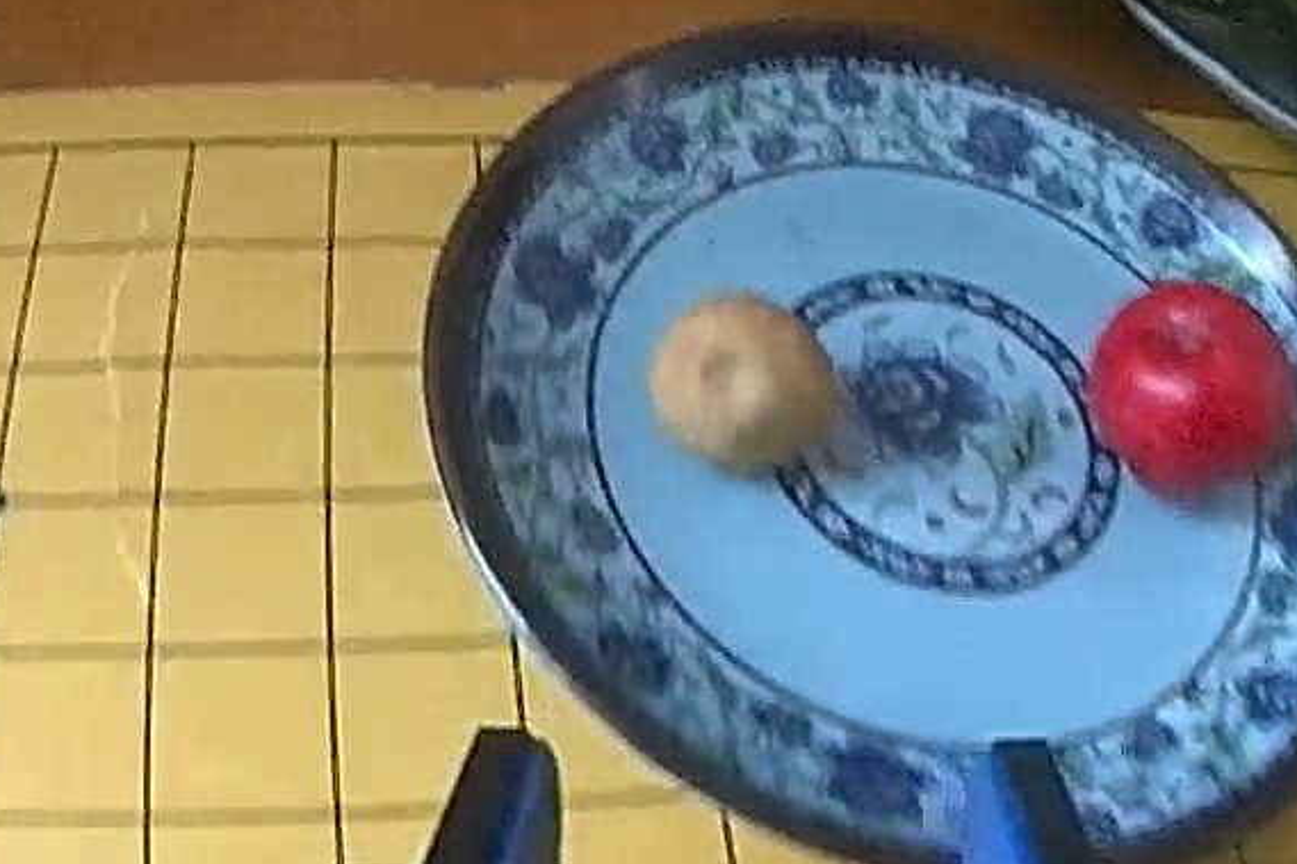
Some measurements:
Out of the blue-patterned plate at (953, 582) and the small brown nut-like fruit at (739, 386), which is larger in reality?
the blue-patterned plate
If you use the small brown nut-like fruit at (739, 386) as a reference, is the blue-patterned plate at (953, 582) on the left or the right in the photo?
right
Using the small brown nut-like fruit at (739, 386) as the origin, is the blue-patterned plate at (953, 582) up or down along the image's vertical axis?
down
